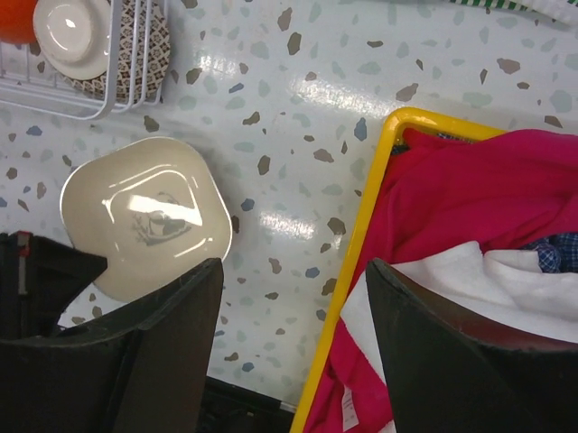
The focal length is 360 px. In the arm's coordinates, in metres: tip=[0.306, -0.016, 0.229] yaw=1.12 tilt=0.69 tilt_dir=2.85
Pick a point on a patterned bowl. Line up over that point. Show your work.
Patterned bowl: at (159, 45)
Going straight down, the gripper lands at: (324, 198)
Offset right in the image ≈ -0.148 m
Offset up in the image ≈ 0.143 m
Image right, in the arm's axes = (cos(yaw), sin(yaw)) = (cos(1.12), sin(1.12)) = (0.436, 0.900)
Image up, in the arm's axes = (-sin(yaw), cos(yaw)) = (-0.900, 0.436)
Move = offset right * image right + offset up * image up = -0.148 * (0.436, 0.900) + 0.143 * (-0.900, 0.436) = (-0.193, -0.071) m
Goal = tip + move = (0.306, -0.016) + (-0.193, -0.071) = (0.113, -0.087) m
Distance to move = sqrt((-0.193)^2 + (-0.071)^2) = 0.206 m
Already lined up (within 0.02 m)? 0.206 >= 0.02, so no
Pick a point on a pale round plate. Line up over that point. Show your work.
Pale round plate: at (143, 207)
Going straight down, the gripper lands at: (324, 198)
Offset right in the image ≈ -0.191 m
Offset up in the image ≈ -0.009 m
Image right, in the arm's axes = (cos(yaw), sin(yaw)) = (cos(1.12), sin(1.12)) = (0.436, 0.900)
Image up, in the arm's axes = (-sin(yaw), cos(yaw)) = (-0.900, 0.436)
Move = offset right * image right + offset up * image up = -0.191 * (0.436, 0.900) + (-0.009) * (-0.900, 0.436) = (-0.075, -0.176) m
Goal = tip + move = (0.306, -0.016) + (-0.075, -0.176) = (0.231, -0.192) m
Distance to move = sqrt((-0.075)^2 + (-0.176)^2) = 0.191 m
Already lined up (within 0.02 m)? 0.191 >= 0.02, so no
